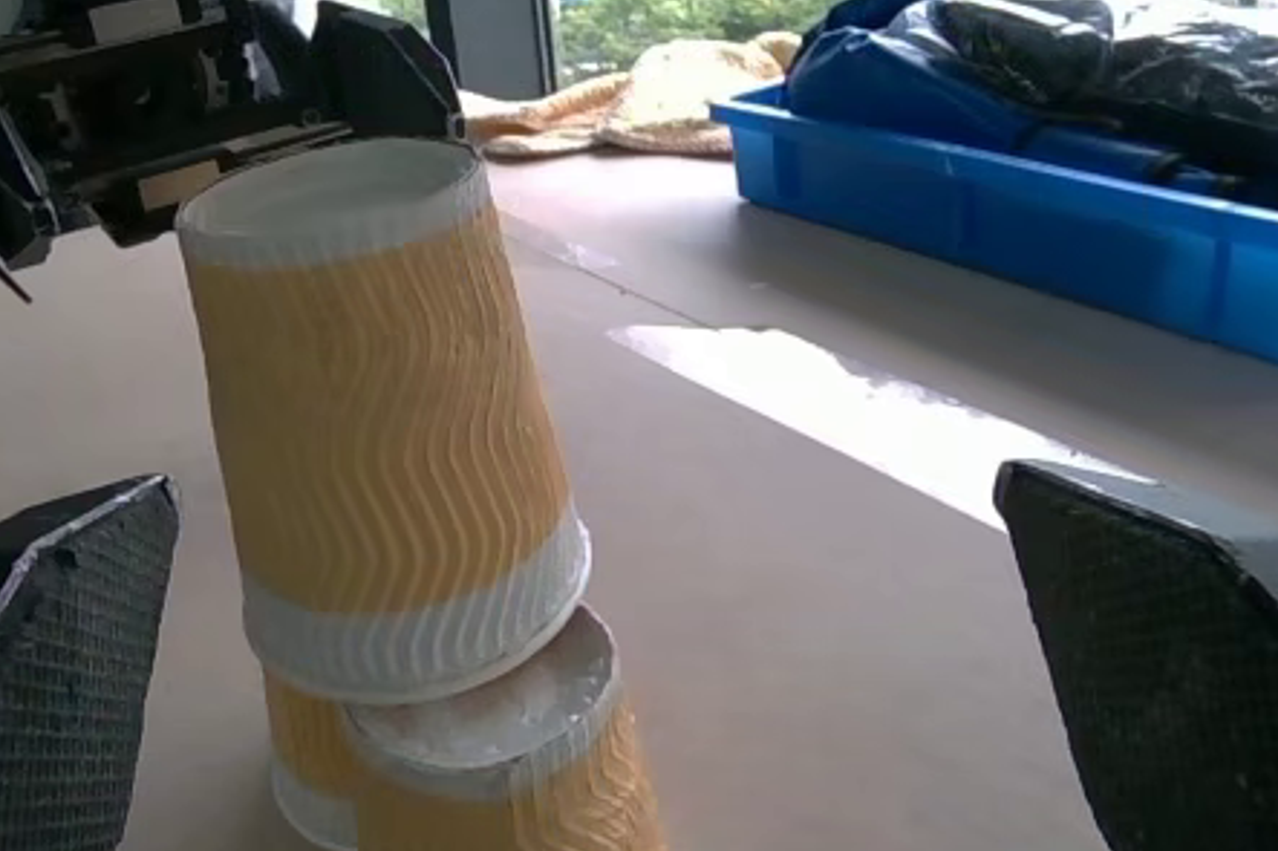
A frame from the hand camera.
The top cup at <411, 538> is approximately 5.5 cm in width.
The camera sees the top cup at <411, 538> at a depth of 18.4 cm.
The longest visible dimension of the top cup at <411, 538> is 9.8 cm.
